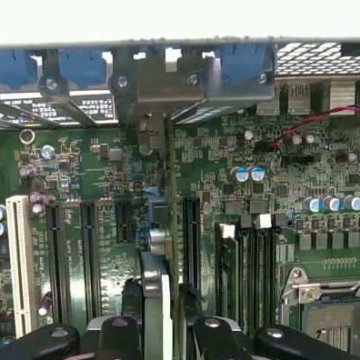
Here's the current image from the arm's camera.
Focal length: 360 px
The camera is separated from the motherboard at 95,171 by 21.1 centimetres.
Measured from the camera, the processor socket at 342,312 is 24.0 centimetres away.
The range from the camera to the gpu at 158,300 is 14.5 centimetres.
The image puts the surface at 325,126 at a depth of 23.0 centimetres.
